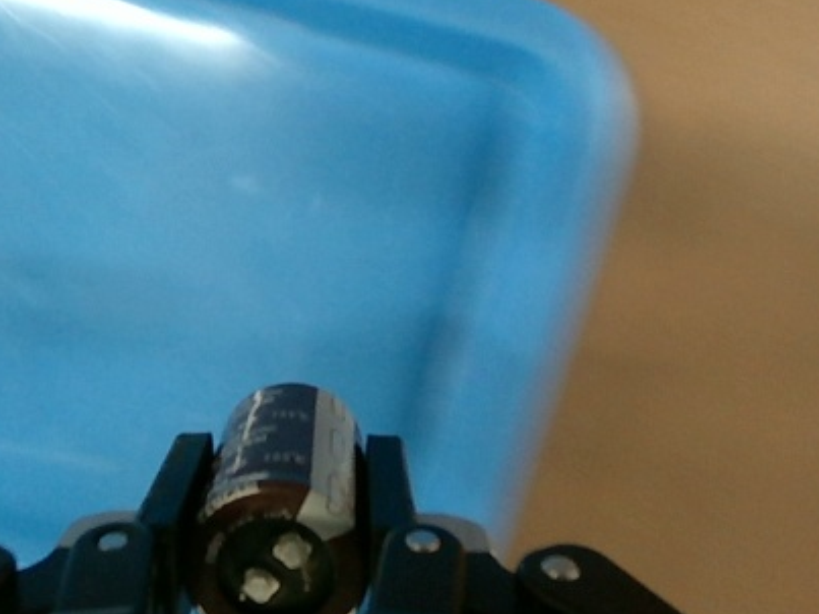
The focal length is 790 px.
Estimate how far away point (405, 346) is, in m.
0.27
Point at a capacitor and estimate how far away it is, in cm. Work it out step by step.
Pixel: (277, 568)
Opposite edges: (198, 516), (354, 516)
Span in the image = 354 − 198 = 156 px
True span ≈ 2.6 cm
Depth = focal length × true span / span in the image = 790 × 2.6 / 156 = 13.2 cm
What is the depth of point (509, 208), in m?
0.25
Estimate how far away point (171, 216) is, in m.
0.26
